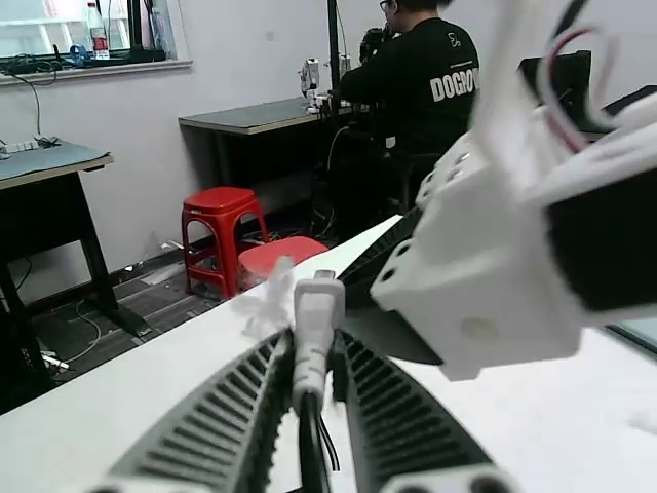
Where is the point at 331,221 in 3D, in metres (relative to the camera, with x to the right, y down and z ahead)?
(0.007, -0.107, 1.914)

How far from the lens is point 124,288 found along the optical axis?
6.028 ft

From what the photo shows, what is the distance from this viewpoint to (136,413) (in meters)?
0.408

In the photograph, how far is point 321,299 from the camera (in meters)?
0.128

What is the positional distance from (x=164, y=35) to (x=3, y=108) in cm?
62.6

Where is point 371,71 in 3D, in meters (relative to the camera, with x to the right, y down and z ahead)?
(0.122, -0.515, 1.360)

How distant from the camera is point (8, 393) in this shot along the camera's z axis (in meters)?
1.198

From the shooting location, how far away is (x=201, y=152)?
6.374ft

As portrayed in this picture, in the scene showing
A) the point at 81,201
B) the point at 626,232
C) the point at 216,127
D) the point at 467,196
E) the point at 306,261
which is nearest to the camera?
the point at 626,232

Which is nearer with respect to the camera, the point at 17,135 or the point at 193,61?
the point at 17,135

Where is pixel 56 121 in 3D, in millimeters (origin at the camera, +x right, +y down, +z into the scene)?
(-905, -417, 1546)

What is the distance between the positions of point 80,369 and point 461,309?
1528 mm

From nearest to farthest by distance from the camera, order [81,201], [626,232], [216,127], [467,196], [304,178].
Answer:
[626,232] < [467,196] < [81,201] < [216,127] < [304,178]

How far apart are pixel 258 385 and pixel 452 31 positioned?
4.610ft

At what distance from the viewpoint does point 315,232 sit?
2.025 metres

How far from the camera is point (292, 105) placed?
1.950m

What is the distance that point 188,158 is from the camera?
1.906 m

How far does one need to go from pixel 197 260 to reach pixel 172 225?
23.9 cm

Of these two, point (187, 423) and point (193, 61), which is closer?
point (187, 423)

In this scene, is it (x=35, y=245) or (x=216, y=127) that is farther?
(x=216, y=127)

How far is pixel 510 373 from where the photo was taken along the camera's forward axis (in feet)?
1.366

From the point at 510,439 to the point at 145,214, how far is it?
1.749m

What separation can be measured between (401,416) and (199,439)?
0.038m
